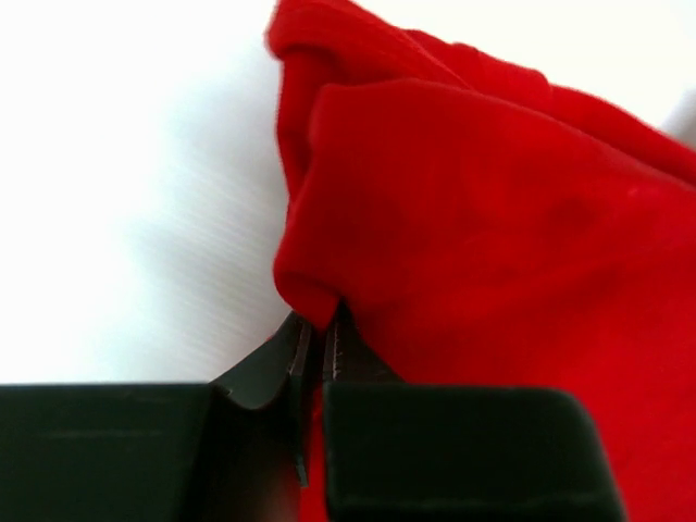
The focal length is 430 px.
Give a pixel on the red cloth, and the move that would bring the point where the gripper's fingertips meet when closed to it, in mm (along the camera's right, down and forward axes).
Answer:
(489, 218), offset (58, -33, 0)

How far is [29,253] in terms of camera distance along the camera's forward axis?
0.17m

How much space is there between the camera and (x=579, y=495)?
2.9cm

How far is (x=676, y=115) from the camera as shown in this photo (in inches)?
5.64

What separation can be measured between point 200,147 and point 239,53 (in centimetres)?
3.4

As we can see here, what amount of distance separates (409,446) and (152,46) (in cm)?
15.4

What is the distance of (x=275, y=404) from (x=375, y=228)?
9.0 cm

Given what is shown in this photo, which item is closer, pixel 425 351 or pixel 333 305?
pixel 333 305

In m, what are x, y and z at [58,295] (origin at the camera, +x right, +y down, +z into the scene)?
(-0.116, 0.012, 0.175)

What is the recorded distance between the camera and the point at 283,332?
113 mm

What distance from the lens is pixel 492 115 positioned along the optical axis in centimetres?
13.8

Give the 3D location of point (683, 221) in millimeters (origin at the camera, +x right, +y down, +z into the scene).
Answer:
(124, -16, 152)

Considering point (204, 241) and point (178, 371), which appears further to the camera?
point (178, 371)

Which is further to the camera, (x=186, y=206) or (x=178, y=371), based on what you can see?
(x=178, y=371)

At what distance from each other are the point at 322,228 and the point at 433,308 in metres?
0.05

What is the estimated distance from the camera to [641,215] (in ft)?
0.50

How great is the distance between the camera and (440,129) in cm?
13.9

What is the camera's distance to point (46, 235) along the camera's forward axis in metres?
0.17
